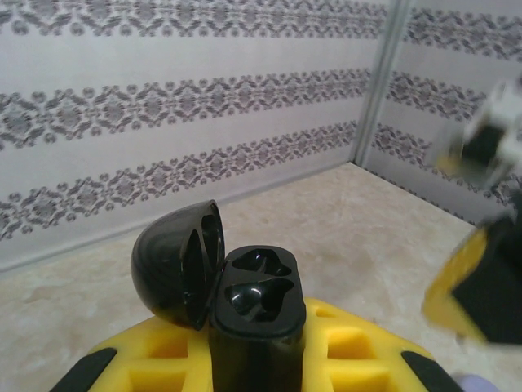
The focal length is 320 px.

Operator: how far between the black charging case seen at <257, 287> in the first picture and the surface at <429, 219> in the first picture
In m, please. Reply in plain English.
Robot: 0.693 meters
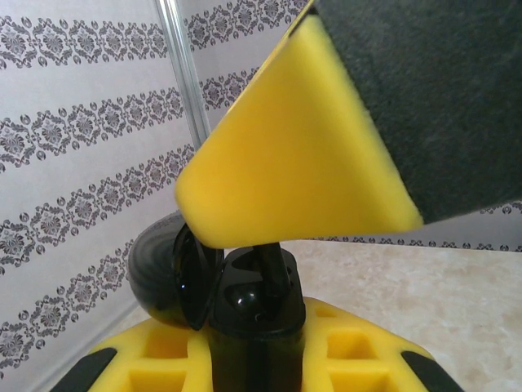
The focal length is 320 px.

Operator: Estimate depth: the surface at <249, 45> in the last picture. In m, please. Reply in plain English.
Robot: Depth: 0.666 meters.
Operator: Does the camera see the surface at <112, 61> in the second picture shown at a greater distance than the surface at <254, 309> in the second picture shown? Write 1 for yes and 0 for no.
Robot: 1
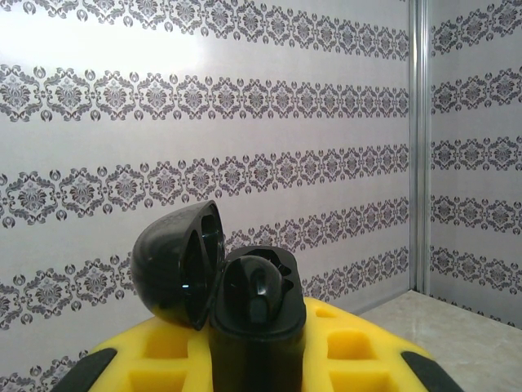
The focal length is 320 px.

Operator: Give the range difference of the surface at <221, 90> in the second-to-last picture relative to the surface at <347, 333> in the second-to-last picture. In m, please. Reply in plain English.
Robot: My estimate is 0.674 meters.
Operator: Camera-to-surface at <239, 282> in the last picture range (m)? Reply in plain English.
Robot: The surface at <239, 282> in the last picture sits about 0.068 meters away.
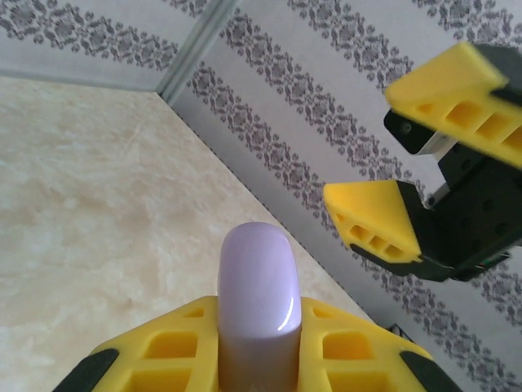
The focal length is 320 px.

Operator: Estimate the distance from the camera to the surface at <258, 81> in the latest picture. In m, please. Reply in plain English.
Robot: That's 0.677 meters.
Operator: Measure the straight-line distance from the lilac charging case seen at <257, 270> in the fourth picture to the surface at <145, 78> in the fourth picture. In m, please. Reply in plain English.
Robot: About 0.705 meters apart.
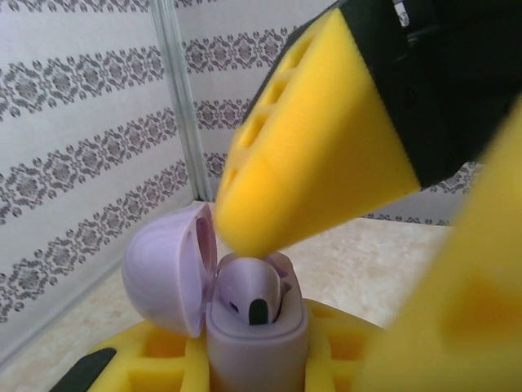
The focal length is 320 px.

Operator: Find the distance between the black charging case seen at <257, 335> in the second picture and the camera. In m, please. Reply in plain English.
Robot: Looks like 0.057 meters.
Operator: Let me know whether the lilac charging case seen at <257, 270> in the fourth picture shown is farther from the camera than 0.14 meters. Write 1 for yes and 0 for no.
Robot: 0
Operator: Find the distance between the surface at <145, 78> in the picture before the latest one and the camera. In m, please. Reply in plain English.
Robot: It's roughly 0.680 meters from the lens.
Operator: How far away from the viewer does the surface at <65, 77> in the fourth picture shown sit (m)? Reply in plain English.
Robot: 0.529 meters.
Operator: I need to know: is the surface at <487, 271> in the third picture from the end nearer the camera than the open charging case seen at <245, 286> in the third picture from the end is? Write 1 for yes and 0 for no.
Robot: 0
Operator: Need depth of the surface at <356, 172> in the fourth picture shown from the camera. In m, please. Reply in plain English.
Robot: It's 0.638 meters away.
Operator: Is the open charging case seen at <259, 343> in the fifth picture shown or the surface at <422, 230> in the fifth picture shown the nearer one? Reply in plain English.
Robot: The open charging case seen at <259, 343> in the fifth picture shown is closer.
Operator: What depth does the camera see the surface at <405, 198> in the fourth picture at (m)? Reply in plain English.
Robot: 0.206 meters.
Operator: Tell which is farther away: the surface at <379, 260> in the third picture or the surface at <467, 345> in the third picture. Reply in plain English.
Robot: That would be the surface at <379, 260> in the third picture.
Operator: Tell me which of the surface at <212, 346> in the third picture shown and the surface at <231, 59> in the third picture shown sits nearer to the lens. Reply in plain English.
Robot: That's the surface at <212, 346> in the third picture shown.
